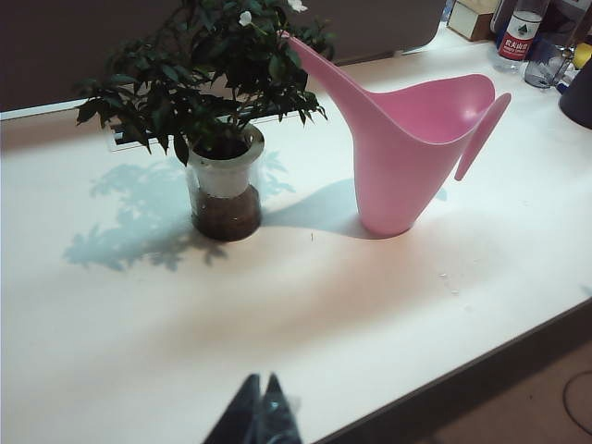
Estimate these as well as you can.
The forward distance from the fingertips along the approach axis to the potted plant is 39.5 cm.
Seen from the hand camera, aiming at the potted plant calls for a shift up.
The side of the gripper that the potted plant is on is the left.
